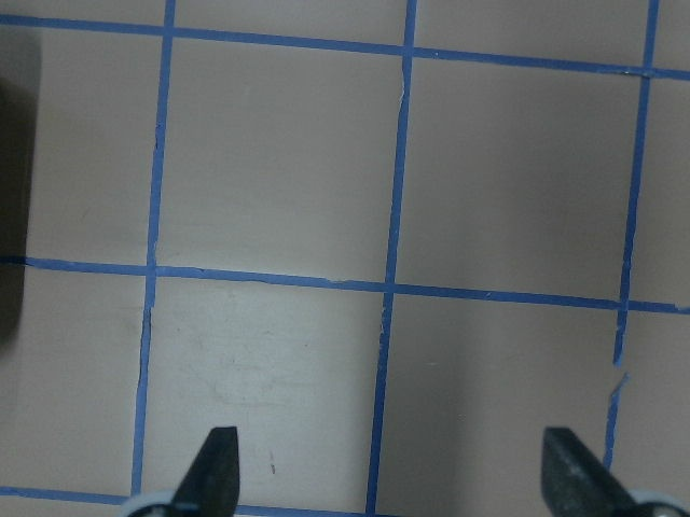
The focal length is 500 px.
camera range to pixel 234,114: 50.2cm
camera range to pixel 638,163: 51.0cm
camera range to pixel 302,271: 50.8cm
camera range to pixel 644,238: 51.3cm
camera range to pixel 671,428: 51.9cm
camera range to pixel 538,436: 51.7cm
